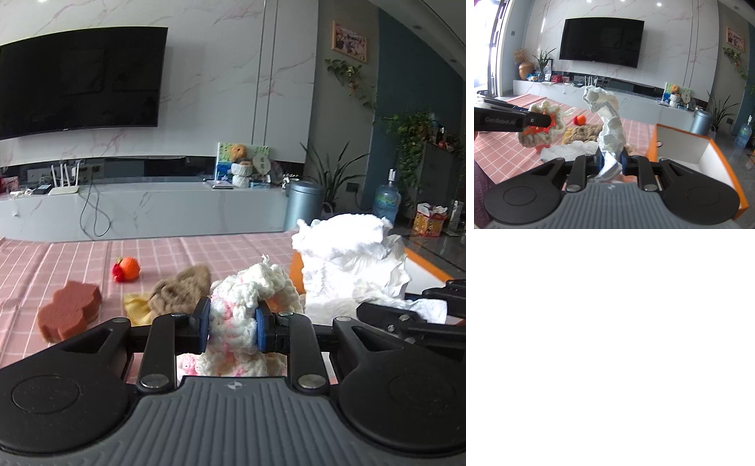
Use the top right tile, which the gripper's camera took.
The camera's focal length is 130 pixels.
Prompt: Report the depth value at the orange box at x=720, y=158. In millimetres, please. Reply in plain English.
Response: The range from the camera to the orange box at x=720, y=158 is 262 mm.

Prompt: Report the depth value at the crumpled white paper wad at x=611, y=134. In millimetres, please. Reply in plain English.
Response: The range from the camera to the crumpled white paper wad at x=611, y=134 is 121 mm.

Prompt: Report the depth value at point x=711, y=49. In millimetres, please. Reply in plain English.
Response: The range from the camera to point x=711, y=49 is 1316 mm.

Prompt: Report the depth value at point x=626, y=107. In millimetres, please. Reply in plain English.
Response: The range from the camera to point x=626, y=107 is 1678 mm.

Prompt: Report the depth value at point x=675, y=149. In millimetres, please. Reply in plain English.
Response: The range from the camera to point x=675, y=149 is 401 mm.

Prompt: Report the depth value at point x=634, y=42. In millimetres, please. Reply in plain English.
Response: The range from the camera to point x=634, y=42 is 1502 mm.

